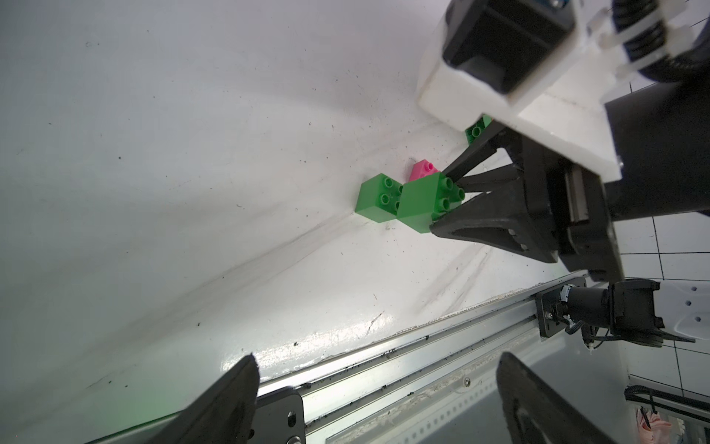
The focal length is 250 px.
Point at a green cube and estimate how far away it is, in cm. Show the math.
Location: (432, 195)
Endpoints: (402, 221), (449, 178)
Span in pixels = √((449 - 402)² + (221 - 178)²) = 64 px
True span ≈ 4.9 cm
Depth = focal length · true span / span in pixels = 250 · 4.9 / 64 = 19.1 cm
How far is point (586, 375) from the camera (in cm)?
49.8
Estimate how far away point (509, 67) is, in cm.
8.2
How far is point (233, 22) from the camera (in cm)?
21.3
